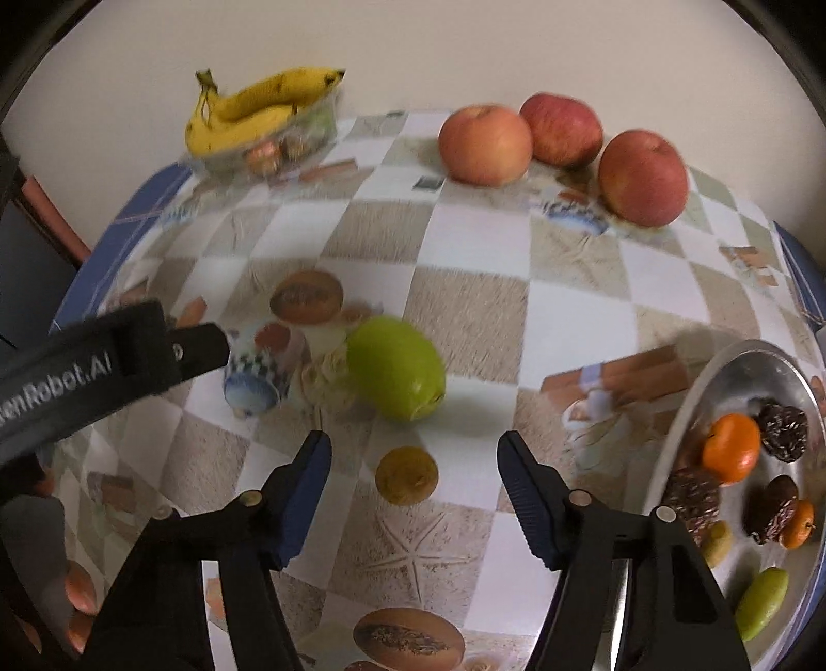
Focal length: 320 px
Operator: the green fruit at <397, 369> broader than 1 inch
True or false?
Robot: True
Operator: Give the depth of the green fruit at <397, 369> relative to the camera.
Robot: 5.0 inches.
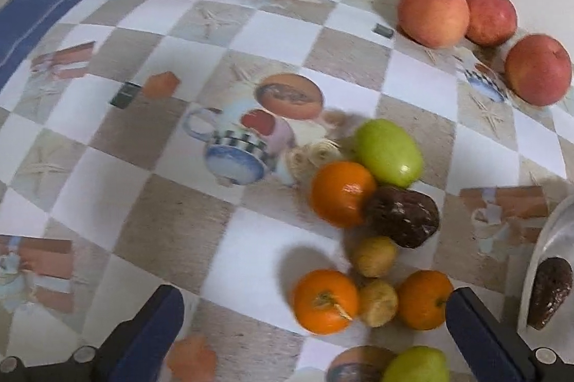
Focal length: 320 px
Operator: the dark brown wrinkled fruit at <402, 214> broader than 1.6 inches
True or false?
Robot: False
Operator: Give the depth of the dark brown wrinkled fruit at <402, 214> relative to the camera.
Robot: 6.3 inches.
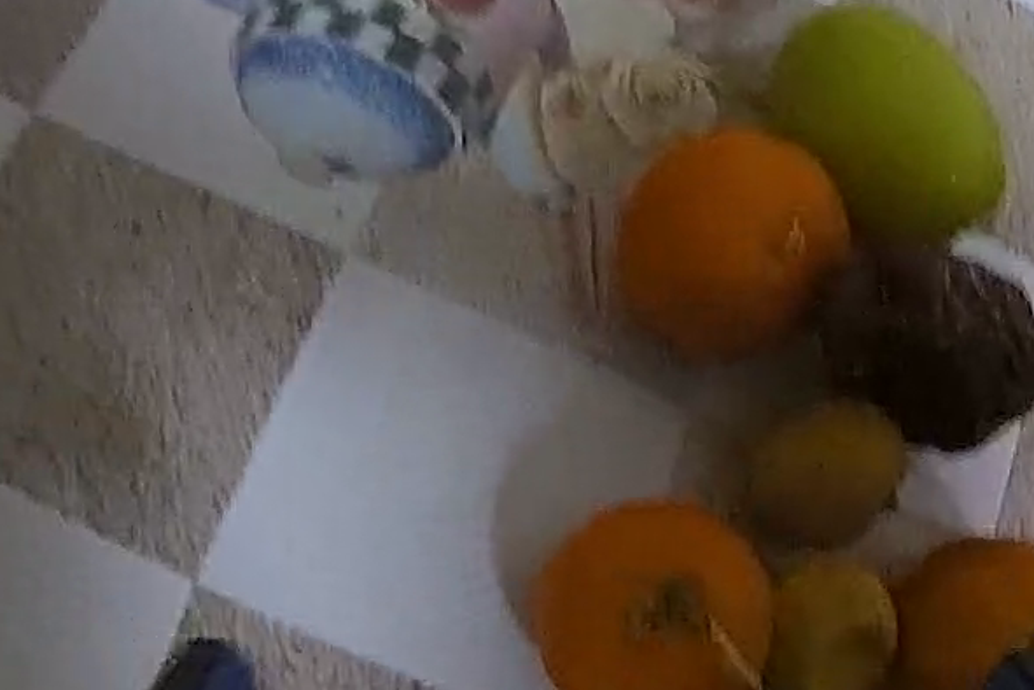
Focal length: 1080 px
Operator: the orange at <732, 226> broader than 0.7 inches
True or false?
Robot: True
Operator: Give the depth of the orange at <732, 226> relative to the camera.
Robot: 6.5 inches.
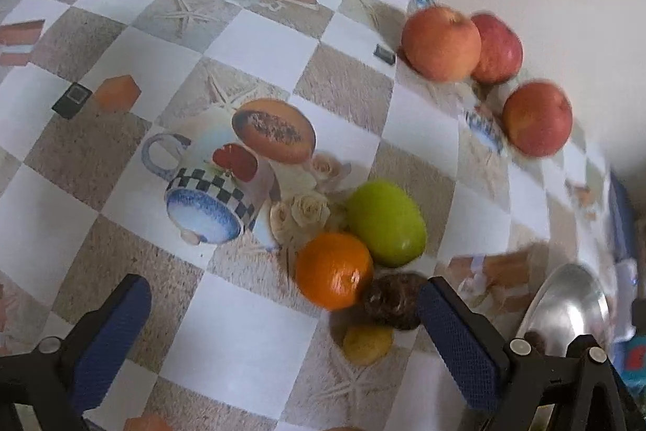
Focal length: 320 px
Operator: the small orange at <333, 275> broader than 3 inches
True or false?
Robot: False
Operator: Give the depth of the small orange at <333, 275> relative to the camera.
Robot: 5.6 inches.
